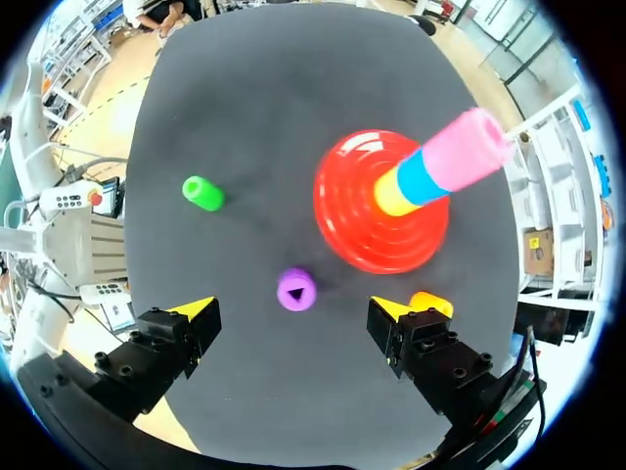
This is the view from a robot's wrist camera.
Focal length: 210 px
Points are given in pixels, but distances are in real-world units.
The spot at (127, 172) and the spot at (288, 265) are 285 mm apart.
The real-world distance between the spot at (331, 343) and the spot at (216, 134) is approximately 293 mm.
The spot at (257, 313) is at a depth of 212 mm.
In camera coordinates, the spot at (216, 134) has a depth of 234 mm.
